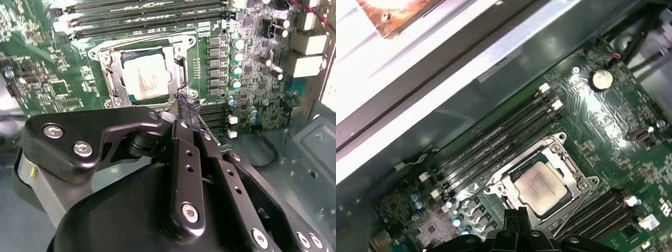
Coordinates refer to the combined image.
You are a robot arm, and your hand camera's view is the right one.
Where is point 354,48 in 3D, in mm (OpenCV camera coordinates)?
(-179, -94, 266)

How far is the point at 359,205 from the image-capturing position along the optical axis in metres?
0.186

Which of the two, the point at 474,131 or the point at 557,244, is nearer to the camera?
the point at 557,244

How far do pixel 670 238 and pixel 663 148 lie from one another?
0.090m

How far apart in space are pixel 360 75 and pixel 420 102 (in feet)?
0.763

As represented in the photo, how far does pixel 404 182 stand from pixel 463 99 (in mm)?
148

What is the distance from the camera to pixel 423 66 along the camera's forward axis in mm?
84

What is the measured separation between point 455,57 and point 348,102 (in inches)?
9.70

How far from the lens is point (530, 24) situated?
3.27 inches

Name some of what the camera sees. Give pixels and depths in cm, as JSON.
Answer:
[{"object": "cpu", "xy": [542, 186], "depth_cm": 21.9}]

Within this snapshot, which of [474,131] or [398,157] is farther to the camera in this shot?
[474,131]

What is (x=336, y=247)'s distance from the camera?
15.3 centimetres

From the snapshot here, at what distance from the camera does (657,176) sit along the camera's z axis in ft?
0.727

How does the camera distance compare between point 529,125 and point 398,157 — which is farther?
point 529,125

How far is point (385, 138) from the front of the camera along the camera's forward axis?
0.085m

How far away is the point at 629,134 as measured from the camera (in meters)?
0.225

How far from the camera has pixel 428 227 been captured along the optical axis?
23.2cm

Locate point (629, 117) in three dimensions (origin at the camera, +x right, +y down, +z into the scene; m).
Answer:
(0.128, -0.009, 0.226)
